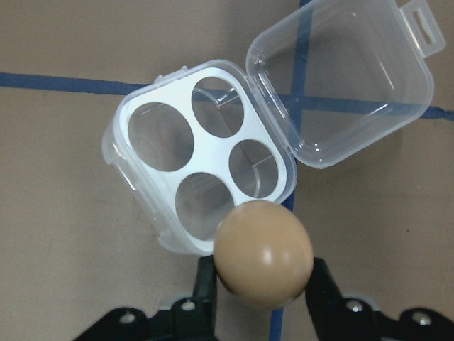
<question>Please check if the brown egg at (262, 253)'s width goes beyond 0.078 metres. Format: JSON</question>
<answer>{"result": false}</answer>
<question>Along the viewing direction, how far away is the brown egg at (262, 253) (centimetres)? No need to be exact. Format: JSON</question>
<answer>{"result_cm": 13}</answer>
